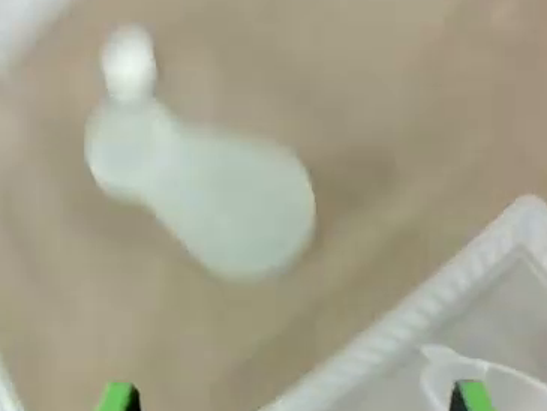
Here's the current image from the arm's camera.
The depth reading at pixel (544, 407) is 31cm.
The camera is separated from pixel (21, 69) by 56cm.
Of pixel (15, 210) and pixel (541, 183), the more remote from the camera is pixel (15, 210).
